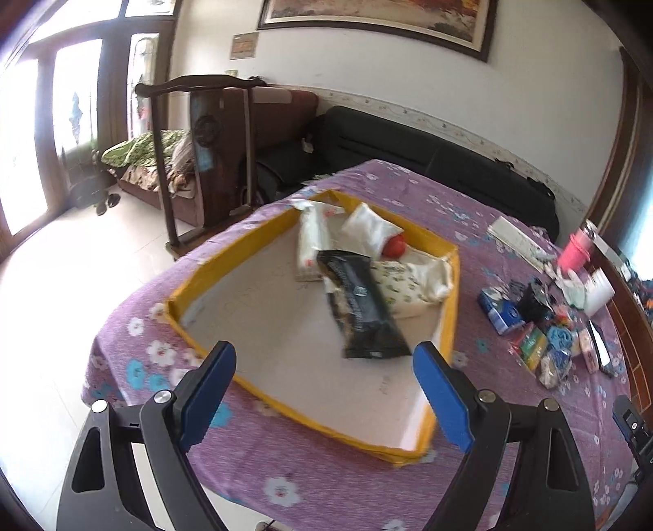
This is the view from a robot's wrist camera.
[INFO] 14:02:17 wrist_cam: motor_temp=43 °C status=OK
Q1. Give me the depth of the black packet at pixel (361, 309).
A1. The camera sees the black packet at pixel (361, 309) at a depth of 22.2 cm.

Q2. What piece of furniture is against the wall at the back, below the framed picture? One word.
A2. Sofa

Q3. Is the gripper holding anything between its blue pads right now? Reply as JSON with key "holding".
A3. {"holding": false}

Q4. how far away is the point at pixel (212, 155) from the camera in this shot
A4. Relative to the camera, the point at pixel (212, 155) sits at a depth of 68.6 cm.

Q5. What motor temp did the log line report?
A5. 43 °C

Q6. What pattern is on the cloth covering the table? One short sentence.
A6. It has a floral print on a purple background.

